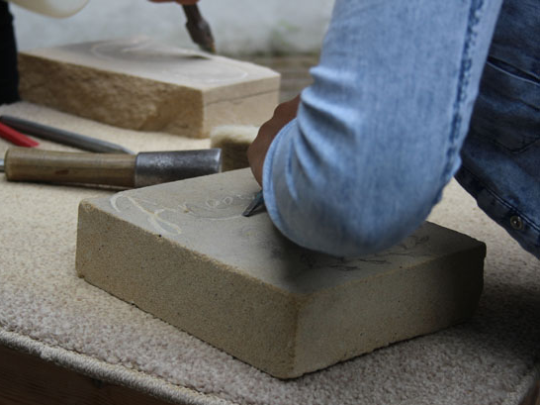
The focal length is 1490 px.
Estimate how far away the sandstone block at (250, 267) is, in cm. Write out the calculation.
Edges: (78, 205), (464, 319)
Physical size ≈ 32.8 cm
Size in the image = √((464 − 78)² + (319 − 205)²) = 402 px
Depth = focal length × physical size / size in the image = 1490 × 32.8 / 402 = 121.6 cm
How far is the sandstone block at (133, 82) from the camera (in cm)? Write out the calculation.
Edges: (18, 67), (277, 103)
Physical size ≈ 30.7 cm
Size in the image = √((277 − 18)² + (103 − 67)²) = 261 px
Depth = focal length × physical size / size in the image = 1490 × 30.7 / 261 = 175.3 cm
